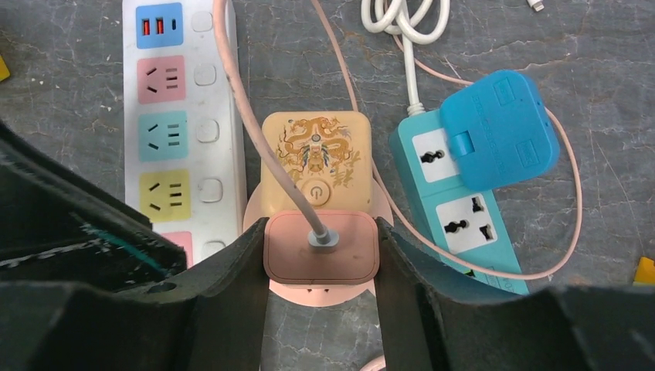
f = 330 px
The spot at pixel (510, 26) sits 27.3 centimeters from the camera.
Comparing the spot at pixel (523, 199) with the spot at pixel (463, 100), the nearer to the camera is the spot at pixel (463, 100).
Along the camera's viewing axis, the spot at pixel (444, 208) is 22.1 centimeters out.
